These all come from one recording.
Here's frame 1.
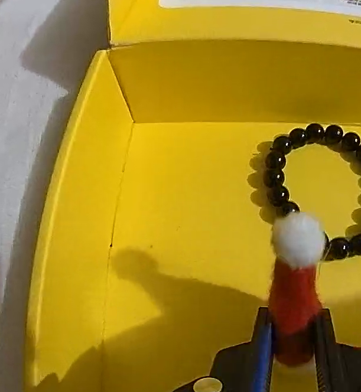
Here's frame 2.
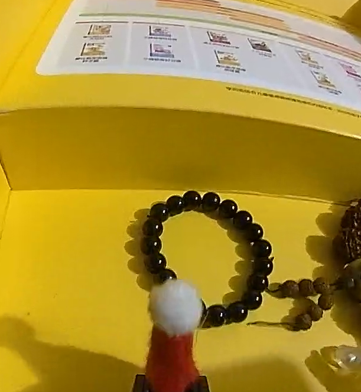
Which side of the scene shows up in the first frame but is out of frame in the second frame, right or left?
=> left
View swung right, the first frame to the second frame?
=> yes
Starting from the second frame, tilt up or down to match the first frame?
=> down
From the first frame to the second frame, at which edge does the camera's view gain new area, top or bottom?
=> top
